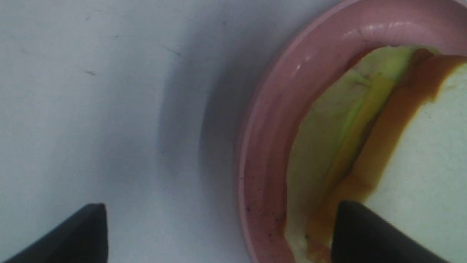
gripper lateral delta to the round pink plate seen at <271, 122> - right by 30 mm
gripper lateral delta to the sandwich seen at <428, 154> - right by 109 mm
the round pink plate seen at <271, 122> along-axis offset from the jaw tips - 100 mm
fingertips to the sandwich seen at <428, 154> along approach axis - 79 mm
